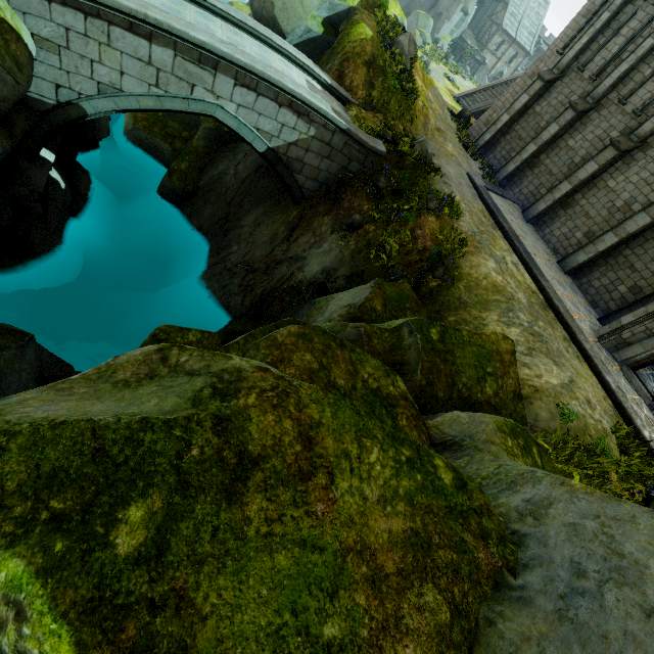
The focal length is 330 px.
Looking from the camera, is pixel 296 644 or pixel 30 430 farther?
pixel 30 430

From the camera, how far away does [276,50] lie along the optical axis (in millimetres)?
11609

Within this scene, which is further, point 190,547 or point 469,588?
point 469,588

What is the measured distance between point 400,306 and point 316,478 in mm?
7506

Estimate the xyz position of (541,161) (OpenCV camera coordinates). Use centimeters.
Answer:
(1128, -870, 1723)

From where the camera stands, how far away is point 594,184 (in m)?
15.1

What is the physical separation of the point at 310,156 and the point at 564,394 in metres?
11.1

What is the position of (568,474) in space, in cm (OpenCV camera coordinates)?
(523, 320, 708)

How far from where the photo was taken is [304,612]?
7.48 feet

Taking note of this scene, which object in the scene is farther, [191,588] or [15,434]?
[15,434]

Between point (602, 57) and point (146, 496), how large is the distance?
943 inches

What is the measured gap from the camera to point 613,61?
15.1 m

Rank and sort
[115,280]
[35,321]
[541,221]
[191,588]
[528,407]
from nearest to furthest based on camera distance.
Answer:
1. [191,588]
2. [528,407]
3. [35,321]
4. [115,280]
5. [541,221]

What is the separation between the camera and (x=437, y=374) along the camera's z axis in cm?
691

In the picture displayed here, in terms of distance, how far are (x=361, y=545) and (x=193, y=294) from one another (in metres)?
13.9

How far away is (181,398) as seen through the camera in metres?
2.96

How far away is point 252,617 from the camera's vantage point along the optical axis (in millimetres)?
2143

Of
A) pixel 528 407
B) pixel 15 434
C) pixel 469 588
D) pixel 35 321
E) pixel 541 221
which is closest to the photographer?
pixel 15 434

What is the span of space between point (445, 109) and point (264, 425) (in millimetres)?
23973

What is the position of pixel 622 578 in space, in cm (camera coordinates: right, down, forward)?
(227, 193, 251)

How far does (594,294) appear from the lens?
1455cm

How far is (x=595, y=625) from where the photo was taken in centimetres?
237

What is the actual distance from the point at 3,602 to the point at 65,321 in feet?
48.1
